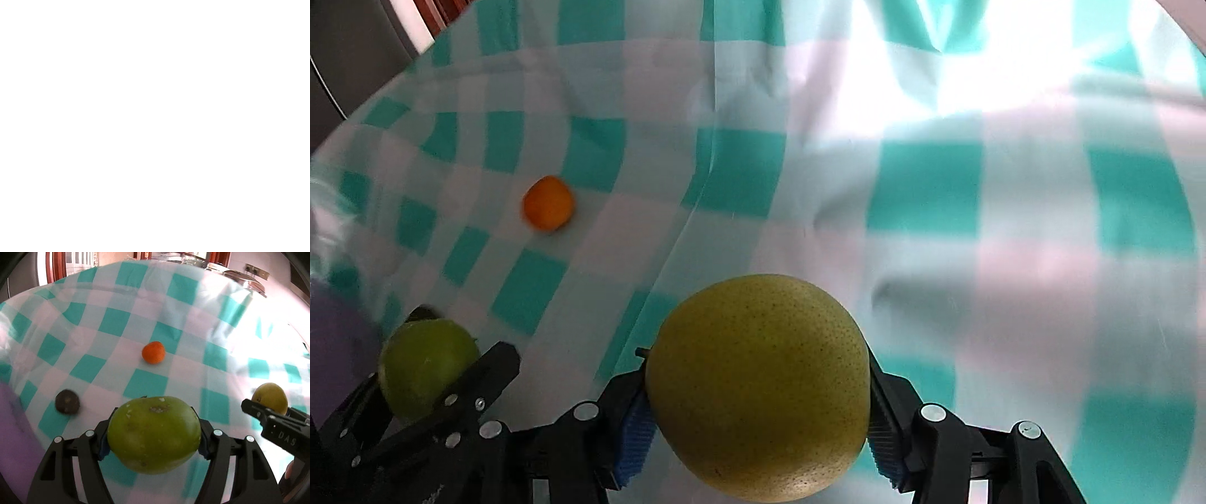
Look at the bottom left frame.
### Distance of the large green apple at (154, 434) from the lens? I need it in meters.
0.061

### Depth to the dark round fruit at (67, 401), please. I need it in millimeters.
122

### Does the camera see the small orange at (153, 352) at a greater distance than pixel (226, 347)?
nope

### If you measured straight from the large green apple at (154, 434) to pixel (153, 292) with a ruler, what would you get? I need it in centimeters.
22.6

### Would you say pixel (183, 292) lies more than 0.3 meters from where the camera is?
nope

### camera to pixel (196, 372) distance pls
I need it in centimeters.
20.4

